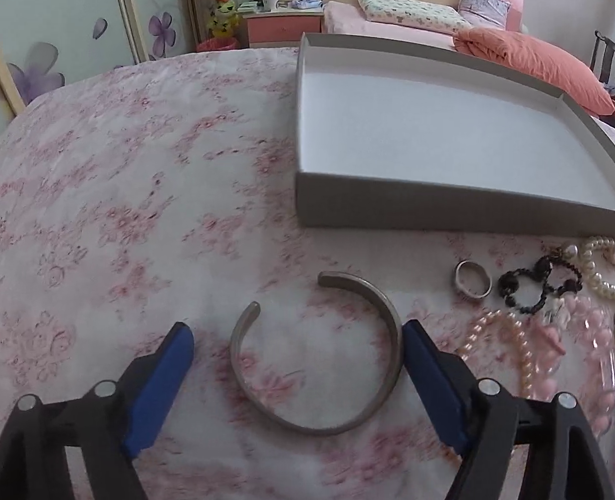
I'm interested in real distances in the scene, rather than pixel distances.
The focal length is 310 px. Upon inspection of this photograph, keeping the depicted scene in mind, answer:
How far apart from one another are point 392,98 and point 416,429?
0.233m

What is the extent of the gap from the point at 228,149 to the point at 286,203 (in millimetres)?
61

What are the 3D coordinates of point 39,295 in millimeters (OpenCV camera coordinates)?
(-150, 26, 121)

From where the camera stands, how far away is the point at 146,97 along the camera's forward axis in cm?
23.5

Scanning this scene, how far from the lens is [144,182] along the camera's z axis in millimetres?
168

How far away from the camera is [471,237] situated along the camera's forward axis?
14.9 cm

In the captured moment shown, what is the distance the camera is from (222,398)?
0.342ft

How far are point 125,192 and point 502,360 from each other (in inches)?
8.84

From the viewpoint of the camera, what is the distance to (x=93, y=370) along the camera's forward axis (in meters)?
0.104

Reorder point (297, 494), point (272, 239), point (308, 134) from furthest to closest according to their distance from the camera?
point (308, 134) → point (272, 239) → point (297, 494)

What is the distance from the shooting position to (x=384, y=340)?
11.9 centimetres

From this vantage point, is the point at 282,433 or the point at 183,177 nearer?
the point at 282,433

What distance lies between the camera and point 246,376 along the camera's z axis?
11.0 centimetres

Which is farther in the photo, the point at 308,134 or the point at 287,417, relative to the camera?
the point at 308,134

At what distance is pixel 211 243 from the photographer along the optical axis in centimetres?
14.4

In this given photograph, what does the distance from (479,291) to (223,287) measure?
0.395 feet

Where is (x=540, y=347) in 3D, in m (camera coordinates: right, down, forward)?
(0.111, 0.046, 0.109)

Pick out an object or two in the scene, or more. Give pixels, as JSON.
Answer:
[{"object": "grey metal cuff bracelet", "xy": [318, 428]}, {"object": "ring", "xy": [478, 294]}]
